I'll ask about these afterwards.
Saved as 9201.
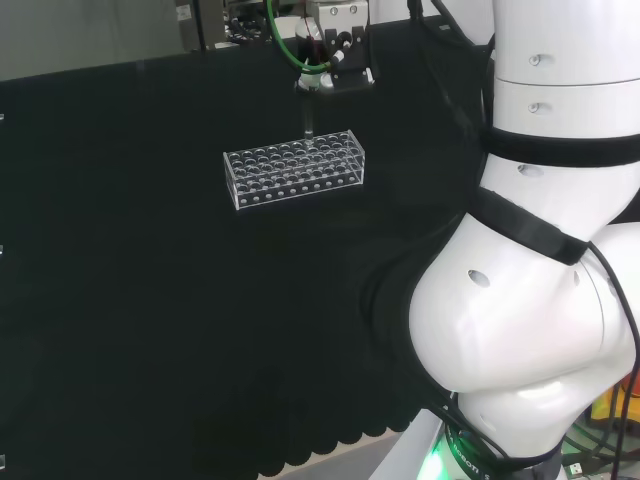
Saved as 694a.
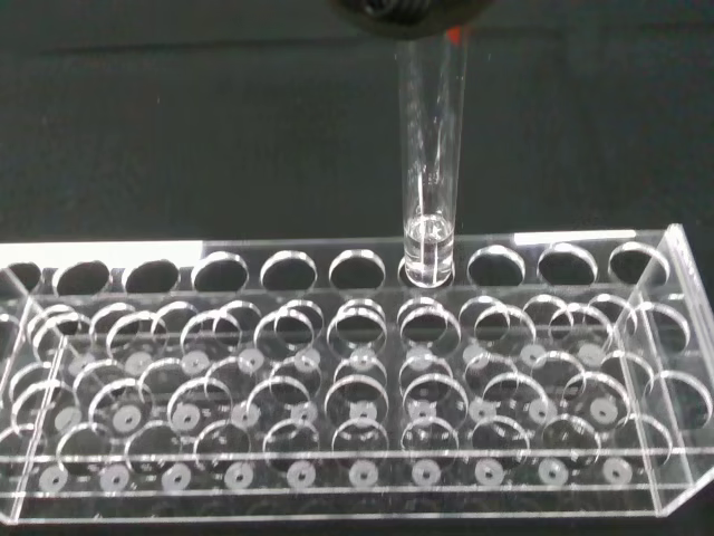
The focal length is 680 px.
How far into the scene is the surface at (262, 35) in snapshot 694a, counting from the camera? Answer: The surface at (262, 35) in snapshot 694a lies at roughly 16.7 inches from the camera.
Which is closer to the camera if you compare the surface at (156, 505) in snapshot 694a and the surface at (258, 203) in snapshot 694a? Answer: Between the surface at (156, 505) in snapshot 694a and the surface at (258, 203) in snapshot 694a, the one that comes first in depth is the surface at (156, 505) in snapshot 694a.
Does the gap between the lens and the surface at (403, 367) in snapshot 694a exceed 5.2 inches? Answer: Yes
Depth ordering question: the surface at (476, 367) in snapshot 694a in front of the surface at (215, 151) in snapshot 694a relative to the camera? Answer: Yes
